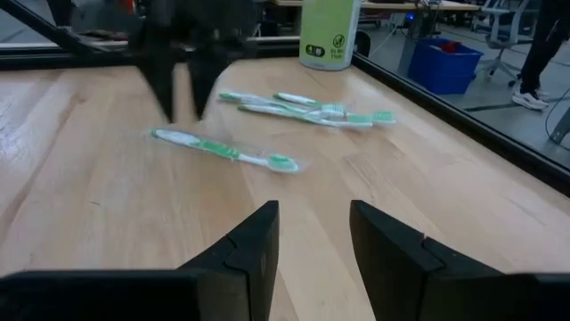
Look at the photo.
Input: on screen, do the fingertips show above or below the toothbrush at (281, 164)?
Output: below
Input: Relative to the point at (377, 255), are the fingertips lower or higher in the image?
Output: higher
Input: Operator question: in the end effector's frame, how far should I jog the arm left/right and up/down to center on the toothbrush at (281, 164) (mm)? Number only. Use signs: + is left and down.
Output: 15, 54
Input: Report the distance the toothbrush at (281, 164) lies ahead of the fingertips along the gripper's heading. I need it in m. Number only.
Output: 0.189
